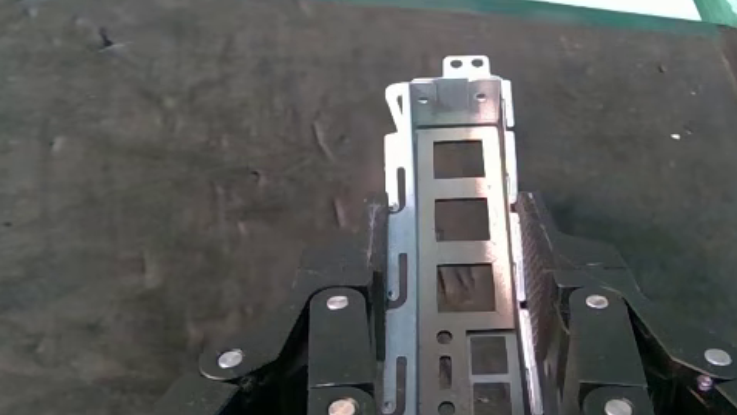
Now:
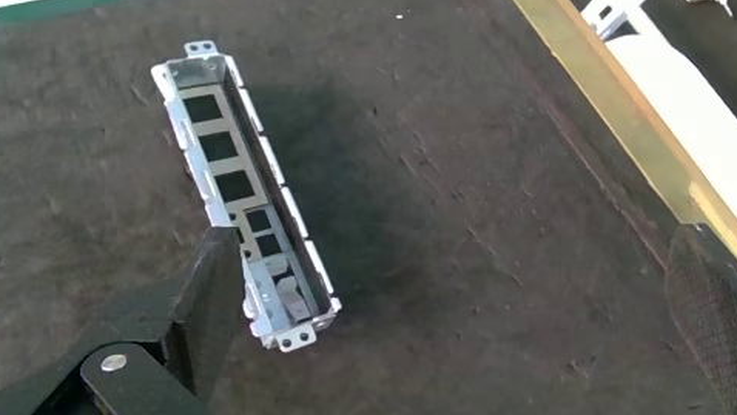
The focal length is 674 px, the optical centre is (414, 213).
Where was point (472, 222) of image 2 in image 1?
out of view
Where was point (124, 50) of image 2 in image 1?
[320, 68]
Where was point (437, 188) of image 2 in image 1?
hidden
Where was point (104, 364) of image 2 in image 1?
on the gripper
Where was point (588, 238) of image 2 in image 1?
out of view
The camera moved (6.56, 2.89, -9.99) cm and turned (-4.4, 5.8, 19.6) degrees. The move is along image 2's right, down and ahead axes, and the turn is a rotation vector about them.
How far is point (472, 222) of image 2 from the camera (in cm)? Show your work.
Same point in image 1: out of view, so can't triangulate
Depth by eye ≈ 32.7 cm
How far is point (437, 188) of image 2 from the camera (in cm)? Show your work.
Same point in image 1: hidden, so can't triangulate
Depth by eye ≈ 32.8 cm
